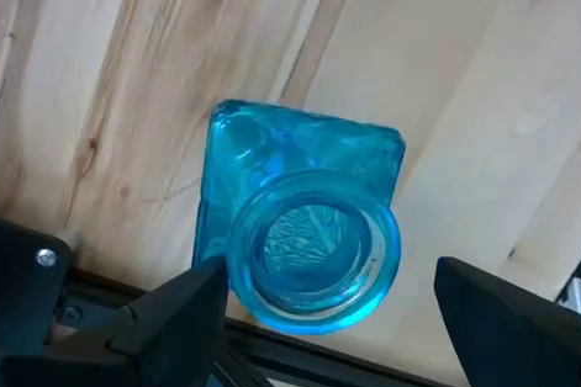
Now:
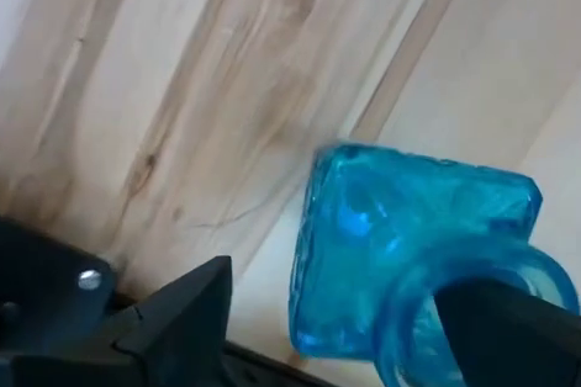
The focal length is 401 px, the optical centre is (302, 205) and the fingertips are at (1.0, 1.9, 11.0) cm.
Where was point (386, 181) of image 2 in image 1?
[262, 131]
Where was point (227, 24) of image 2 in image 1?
[148, 10]
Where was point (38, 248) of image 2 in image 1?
out of view
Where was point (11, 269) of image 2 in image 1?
out of view
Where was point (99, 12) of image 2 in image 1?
[24, 8]
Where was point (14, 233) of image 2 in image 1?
out of view
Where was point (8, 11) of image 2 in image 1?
out of view
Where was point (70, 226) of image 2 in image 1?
[26, 210]
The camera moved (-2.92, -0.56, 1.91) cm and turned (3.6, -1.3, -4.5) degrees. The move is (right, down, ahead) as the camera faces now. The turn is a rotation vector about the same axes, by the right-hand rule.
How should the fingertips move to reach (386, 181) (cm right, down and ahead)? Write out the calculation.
In image 1: (262, 131)
Lens distortion: small
Without the rotation = (262, 131) rotated by (-3.6, 1.3, 4.5) degrees = (276, 154)
Shift in x = 276 − 386 = -110 px
Pixels from centre = 276 − 302 = -26 px
Depth = (focal length × move right − pixels from centre × move ahead) ÷ shift = (401 × (-2.92) − (-26) × 1.91) ÷ (-110) = (-1170.92 − (-49.66)) ÷ (-110) = -1121.26 ÷ (-110) = 10.2 cm
Right of the camera = (x − centre x) × depth ÷ focal length = (386 − 302) × 10.2 ÷ 401 = 2.1 cm
Down from the camera = (y − centre y) × depth ÷ focal length = (181 − 205) × 10.2 ÷ 401 = -0.6 cm
From the fingertips = (right, down, depth) − fingertips = (2.1, -0.6, 10.2) − (1.0, 1.9, 11.0) = (1.1, -2.5, -0.8) cm
Between the fingers? no
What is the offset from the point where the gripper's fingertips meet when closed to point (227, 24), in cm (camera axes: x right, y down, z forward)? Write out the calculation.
In image 1: (148, 10)
Lens distortion: small
Without the rotation = (148, 10) rotated by (-3.6, 1.3, 4.5) degrees = (177, 31)
Shift in x = 177 − 227 = -50 px
Pixels from centre = 177 − 302 = -125 px
Depth = (focal length × move right − pixels from centre × move ahead) ÷ shift = (401 × (-2.92) − (-125) × 1.91) ÷ (-50) = (-1170.92 − (-238.75)) ÷ (-50) = -932.17 ÷ (-50) = 18.6 cm
Right of the camera = (x − centre x) × depth ÷ focal length = (227 − 302) × 18.6 ÷ 401 = -3.5 cm
Down from the camera = (y − centre y) × depth ÷ focal length = (24 − 205) × 18.6 ÷ 401 = -8.4 cm
From the fingertips = (right, down, depth) − fingertips = (-3.5, -8.4, 18.6) − (1.0, 1.9, 11.0) = (-4.5, -10.3, 7.6) cm
Between the fingers? no
